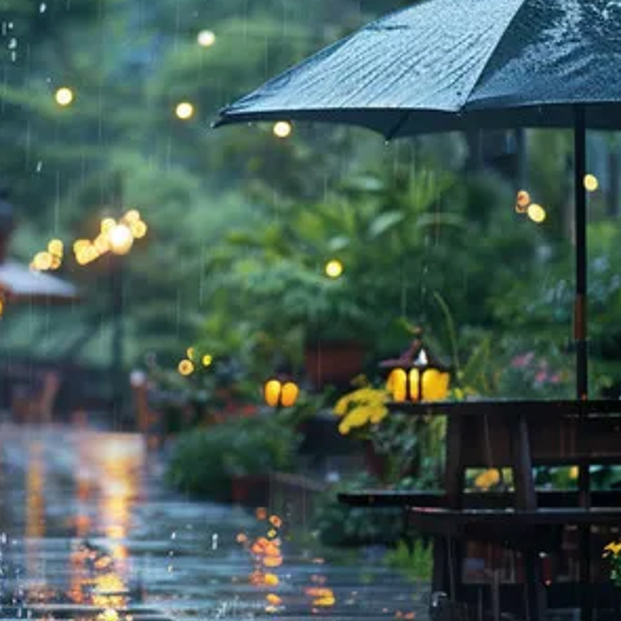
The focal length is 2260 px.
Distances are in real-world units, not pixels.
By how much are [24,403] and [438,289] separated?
30350 millimetres

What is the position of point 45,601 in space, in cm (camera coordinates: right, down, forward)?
(-146, 160, 1240)

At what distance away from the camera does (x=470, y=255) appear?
86.9 ft

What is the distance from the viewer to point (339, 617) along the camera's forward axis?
1207 centimetres

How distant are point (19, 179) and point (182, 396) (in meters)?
14.9

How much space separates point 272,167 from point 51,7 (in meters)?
5.31

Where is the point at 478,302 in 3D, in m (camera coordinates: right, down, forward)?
(1.92, -0.10, 25.89)

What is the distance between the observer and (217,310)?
109 ft

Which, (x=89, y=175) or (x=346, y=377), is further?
(x=89, y=175)

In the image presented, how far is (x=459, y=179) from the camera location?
96.2ft

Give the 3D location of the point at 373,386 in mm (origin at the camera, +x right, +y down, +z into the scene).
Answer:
(555, 667, 19976)

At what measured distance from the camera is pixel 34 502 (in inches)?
838

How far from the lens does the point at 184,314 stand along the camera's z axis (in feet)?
179

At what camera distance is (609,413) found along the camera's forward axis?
10.9 metres

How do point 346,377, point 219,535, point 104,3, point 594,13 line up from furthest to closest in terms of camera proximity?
point 104,3 > point 346,377 > point 219,535 > point 594,13

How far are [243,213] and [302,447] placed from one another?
28466 mm

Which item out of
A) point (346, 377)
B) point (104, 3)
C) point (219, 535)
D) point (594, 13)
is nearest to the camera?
point (594, 13)

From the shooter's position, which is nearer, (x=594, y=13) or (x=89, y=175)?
(x=594, y=13)

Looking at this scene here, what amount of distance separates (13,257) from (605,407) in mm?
52024

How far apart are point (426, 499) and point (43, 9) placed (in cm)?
3117

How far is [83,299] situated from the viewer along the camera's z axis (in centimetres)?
5504

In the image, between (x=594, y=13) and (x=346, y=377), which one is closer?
(x=594, y=13)

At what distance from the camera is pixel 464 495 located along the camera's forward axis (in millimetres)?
11680
